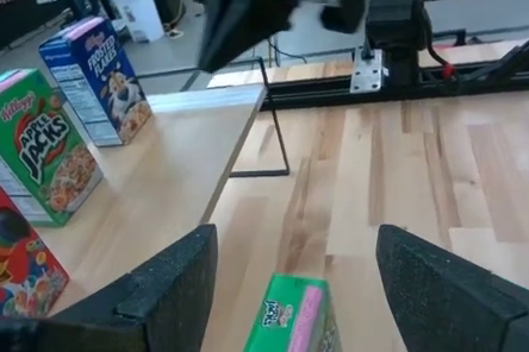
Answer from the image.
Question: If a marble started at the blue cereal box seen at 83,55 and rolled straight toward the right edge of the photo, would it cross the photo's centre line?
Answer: yes

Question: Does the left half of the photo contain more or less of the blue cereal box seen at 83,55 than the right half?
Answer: more

